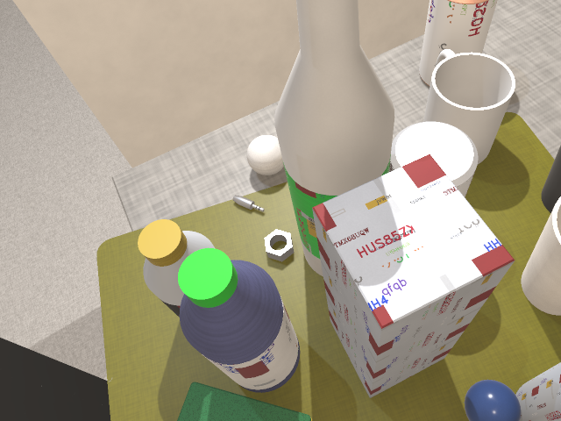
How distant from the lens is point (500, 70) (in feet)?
1.390

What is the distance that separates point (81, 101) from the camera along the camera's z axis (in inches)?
59.31

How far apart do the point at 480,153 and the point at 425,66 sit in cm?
13.0

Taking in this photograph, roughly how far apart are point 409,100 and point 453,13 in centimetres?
11.1

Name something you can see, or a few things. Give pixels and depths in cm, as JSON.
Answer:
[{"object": "plug", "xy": [246, 203], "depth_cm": 47.5}, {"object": "ball", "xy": [265, 155], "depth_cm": 46.7}, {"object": "mug", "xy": [472, 90], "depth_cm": 46.6}]

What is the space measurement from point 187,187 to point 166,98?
0.299 m

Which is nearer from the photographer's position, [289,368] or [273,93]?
[289,368]

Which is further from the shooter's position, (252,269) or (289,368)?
(289,368)

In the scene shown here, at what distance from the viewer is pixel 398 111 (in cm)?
52.1

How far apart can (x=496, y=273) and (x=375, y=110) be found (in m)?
0.110

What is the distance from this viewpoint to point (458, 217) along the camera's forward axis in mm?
223

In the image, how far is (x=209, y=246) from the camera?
1.152 feet

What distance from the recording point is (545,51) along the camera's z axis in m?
0.538

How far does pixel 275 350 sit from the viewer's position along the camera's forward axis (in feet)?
1.022

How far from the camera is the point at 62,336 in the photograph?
110.0cm

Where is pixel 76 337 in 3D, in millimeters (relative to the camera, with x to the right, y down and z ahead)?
(-473, 295, 1094)

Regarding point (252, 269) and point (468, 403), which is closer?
point (252, 269)

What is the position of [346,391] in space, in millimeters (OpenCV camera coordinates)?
(55, 150, 376)
